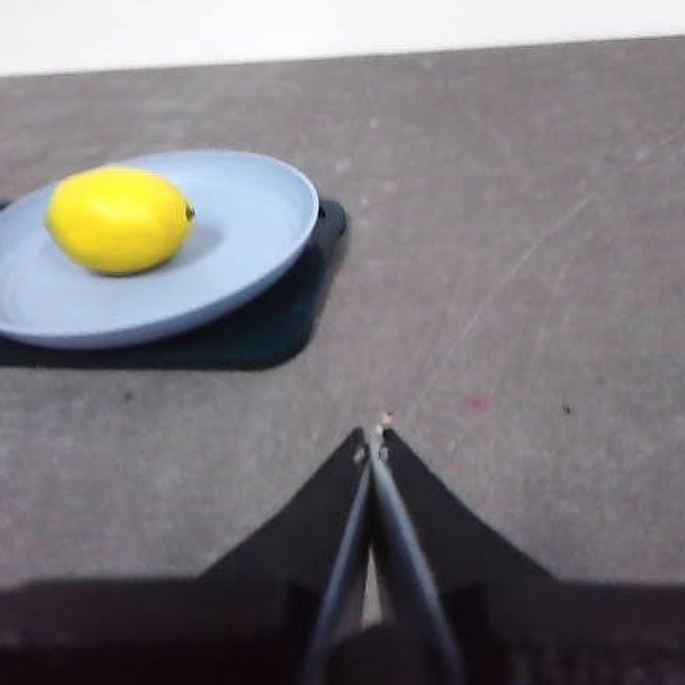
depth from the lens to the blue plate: 40.6 cm.
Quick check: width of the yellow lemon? 7.4 cm.
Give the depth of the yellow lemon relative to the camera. 36.2 cm.
